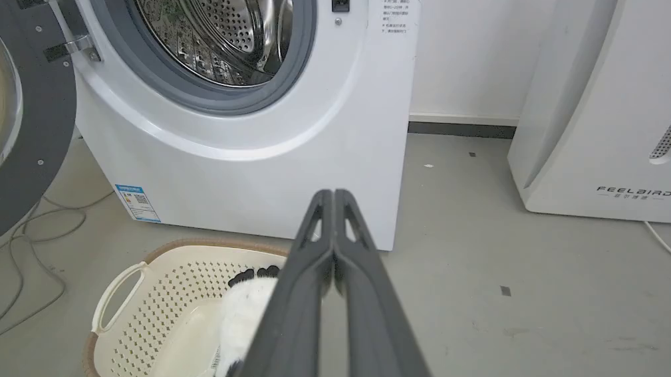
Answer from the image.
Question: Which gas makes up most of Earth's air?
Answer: Nitrogen makes up most of Earth's air.

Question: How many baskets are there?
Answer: There is one basket.

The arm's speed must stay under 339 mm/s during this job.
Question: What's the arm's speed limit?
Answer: The speed limit is 339 mm/s.

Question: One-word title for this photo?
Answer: Laundry

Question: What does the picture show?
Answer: A gripper points down at a grey floor in front of an open white front-loading washing machine, with a cream basket holding a fluffy white item nearby.

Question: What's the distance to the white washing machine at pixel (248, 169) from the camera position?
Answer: 59 centimetres

